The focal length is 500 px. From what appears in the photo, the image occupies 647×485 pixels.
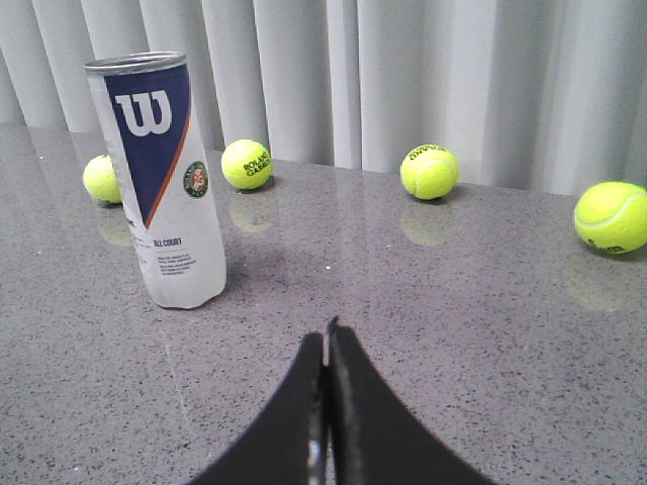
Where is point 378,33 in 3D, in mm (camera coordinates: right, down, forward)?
(74, -249, 633)

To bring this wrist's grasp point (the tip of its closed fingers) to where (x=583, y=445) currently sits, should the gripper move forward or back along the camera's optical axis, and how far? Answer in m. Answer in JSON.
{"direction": "forward", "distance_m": 0.176}

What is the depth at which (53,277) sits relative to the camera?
1.682ft

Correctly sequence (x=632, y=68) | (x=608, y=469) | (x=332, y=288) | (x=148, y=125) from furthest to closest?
(x=632, y=68), (x=332, y=288), (x=148, y=125), (x=608, y=469)

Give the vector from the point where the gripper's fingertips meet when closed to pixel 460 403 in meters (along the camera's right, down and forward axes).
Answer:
(0.088, 0.081, 0.210)

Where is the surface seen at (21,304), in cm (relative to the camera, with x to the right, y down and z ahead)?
(-27.9, 6.9, 47.0)

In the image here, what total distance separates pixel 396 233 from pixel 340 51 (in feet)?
0.926

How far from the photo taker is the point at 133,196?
0.387m

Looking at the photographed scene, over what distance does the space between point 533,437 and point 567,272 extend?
0.201 m

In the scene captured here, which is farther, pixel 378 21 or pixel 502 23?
pixel 378 21

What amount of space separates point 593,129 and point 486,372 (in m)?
0.365

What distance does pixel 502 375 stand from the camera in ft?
1.135

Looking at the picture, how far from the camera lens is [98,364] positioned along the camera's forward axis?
1.269ft

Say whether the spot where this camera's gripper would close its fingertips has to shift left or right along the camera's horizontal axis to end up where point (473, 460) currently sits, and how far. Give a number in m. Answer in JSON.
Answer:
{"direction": "right", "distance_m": 0.085}

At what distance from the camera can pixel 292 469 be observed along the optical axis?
0.064 m

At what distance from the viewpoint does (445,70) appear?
2.072ft

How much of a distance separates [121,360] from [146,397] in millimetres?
52

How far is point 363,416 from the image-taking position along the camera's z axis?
0.253ft

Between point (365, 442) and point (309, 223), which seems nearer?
point (365, 442)

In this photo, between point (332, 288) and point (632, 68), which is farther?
point (632, 68)

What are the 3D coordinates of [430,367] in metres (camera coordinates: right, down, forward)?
(0.079, 0.098, 0.358)

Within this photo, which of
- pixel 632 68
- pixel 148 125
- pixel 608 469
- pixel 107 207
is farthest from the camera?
pixel 107 207

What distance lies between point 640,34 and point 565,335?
0.346 metres

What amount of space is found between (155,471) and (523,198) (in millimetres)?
493

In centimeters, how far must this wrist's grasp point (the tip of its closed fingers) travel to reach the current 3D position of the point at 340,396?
3.0

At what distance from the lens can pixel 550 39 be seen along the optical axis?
22.55 inches

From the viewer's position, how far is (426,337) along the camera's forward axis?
0.387 metres
